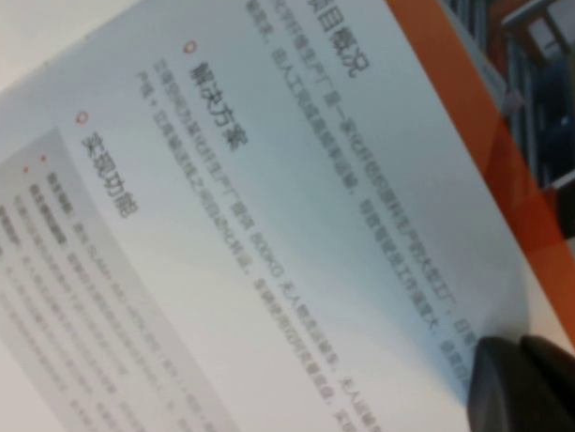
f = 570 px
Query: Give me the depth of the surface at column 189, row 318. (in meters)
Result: I'd say 0.129 m.
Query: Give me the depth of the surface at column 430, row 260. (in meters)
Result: I'd say 0.120 m.
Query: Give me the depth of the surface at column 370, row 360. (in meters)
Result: I'd say 0.121 m.
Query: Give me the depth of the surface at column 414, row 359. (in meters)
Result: I'd say 0.120 m.
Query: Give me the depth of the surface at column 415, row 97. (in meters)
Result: I'd say 0.122 m.
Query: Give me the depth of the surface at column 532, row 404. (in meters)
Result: I'd say 0.088 m.
